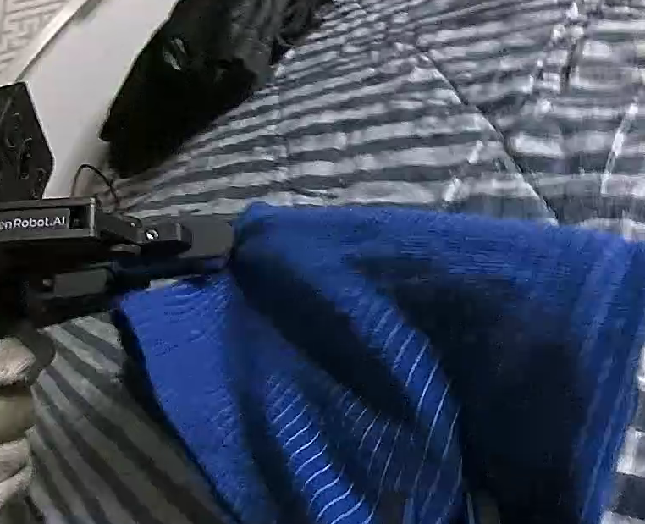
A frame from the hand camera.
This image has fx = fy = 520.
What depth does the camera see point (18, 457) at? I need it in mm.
200 mm.
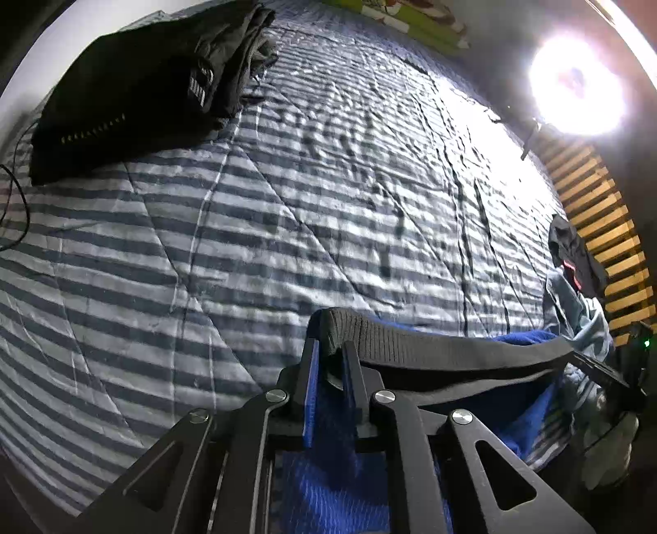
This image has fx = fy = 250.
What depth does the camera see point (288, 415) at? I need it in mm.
72 mm.
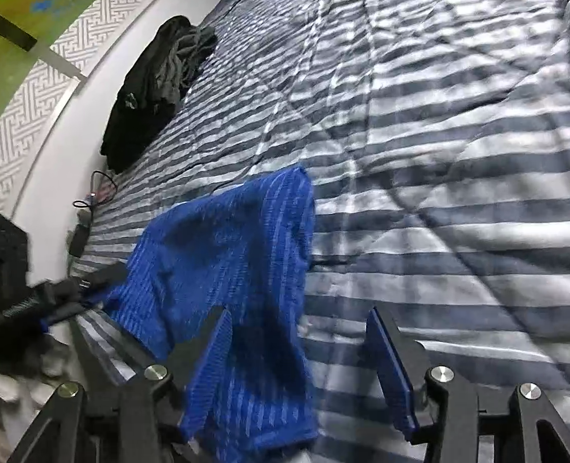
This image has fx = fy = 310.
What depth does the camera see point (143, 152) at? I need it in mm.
531 mm.
